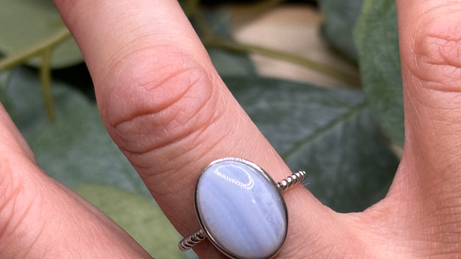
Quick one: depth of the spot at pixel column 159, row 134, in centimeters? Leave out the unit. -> 13.9
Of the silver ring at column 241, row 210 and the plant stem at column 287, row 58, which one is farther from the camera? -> plant stem
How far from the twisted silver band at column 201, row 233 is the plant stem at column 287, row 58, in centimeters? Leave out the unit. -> 9.0
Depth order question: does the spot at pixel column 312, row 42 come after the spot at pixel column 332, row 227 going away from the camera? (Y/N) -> Y.
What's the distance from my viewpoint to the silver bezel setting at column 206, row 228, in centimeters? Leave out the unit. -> 13.7
